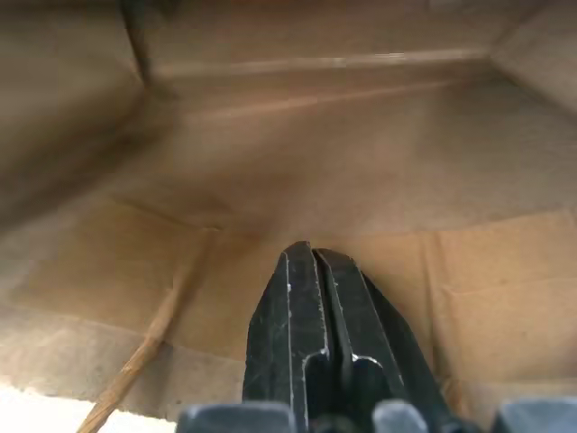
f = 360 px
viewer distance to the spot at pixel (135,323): 9 cm
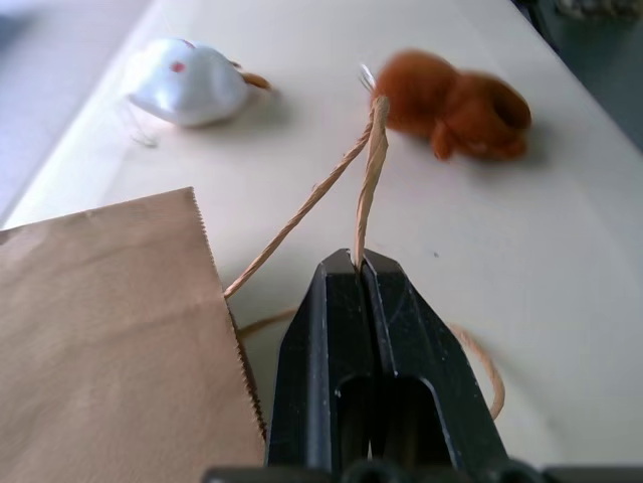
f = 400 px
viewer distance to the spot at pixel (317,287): 8 cm
